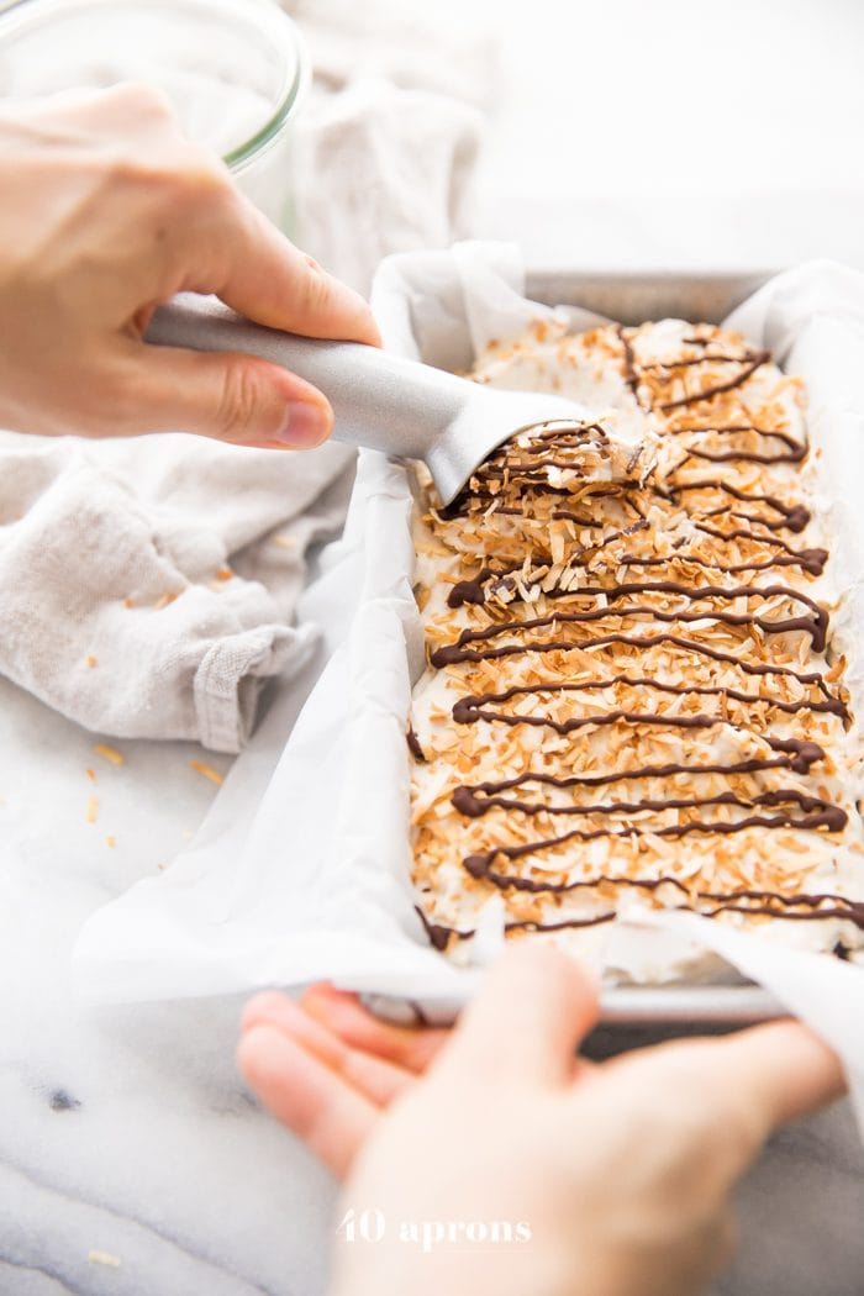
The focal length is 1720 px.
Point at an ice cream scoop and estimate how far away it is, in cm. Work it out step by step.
Pixel: (375, 390)
Edge pixels: (154, 316), (581, 421)
Apparent size = sqrt((581 - 154)^2 + (421 - 316)^2) = 440 px
Physical size: about 13.0 cm
Depth = focal length * physical size / apparent size = 1720 * 13.0 / 440 = 50.8 cm
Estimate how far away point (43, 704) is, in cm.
56.3
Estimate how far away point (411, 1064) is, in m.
0.428
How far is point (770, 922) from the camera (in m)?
0.453
